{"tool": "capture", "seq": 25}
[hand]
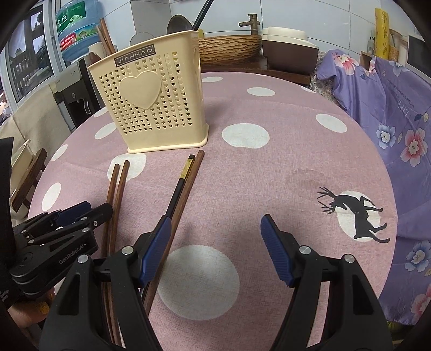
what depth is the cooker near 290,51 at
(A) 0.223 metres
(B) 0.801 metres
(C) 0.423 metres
(C)
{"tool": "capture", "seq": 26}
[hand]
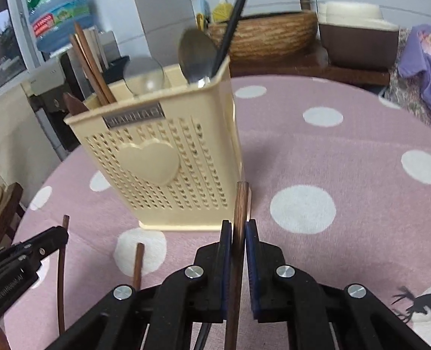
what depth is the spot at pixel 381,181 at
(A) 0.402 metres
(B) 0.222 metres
(B)
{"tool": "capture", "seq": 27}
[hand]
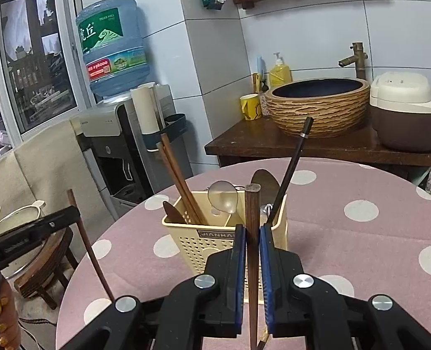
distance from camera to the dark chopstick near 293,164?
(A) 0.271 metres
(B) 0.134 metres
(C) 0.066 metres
(A)
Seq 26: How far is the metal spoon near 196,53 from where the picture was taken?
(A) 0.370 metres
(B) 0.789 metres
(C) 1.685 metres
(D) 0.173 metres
(D)
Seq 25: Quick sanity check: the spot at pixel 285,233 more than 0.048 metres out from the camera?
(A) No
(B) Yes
(B)
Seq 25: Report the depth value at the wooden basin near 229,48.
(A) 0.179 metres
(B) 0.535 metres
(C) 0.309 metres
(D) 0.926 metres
(B)
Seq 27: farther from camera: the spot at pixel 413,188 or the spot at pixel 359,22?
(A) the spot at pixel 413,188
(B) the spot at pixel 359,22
(B)
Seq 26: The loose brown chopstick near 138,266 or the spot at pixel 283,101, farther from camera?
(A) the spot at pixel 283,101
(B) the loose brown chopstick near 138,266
(A)
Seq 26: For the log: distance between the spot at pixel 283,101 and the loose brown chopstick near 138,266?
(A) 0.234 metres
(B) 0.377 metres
(B)
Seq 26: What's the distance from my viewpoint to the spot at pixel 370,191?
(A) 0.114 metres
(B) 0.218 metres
(B)
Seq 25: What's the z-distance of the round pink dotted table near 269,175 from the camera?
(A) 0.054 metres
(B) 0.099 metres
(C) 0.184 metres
(C)
